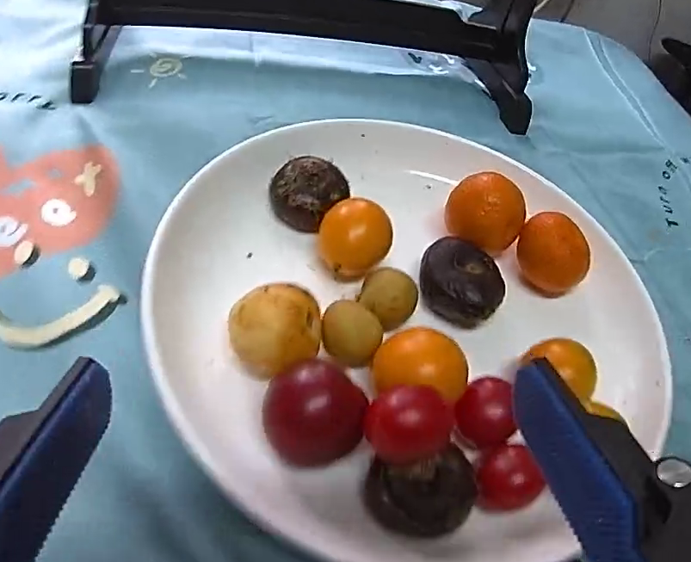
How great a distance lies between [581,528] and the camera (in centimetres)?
8.3

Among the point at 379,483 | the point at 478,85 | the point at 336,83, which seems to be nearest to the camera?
the point at 379,483

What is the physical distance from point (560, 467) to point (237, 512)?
0.429 feet

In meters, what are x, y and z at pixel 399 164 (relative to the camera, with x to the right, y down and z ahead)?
(0.034, -0.071, 0.320)

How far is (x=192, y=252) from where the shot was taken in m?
0.232

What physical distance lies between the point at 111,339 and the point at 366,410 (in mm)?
114

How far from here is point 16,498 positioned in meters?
0.069

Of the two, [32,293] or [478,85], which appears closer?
[32,293]

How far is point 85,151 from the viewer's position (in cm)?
27.4

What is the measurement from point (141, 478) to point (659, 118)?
1.854 feet

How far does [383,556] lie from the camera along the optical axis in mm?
161

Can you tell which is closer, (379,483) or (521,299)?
(379,483)

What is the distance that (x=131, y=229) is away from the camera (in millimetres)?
252

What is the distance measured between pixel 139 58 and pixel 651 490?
407 mm

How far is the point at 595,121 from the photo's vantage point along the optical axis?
0.446 metres

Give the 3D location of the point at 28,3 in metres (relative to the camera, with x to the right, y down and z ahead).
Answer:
(-0.301, -0.256, 0.385)

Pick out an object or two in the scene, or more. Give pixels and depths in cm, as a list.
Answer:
- small round fruits [416, 361]: 20.0 cm
- white plate [206, 219]: 24.5 cm

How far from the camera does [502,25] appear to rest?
412mm
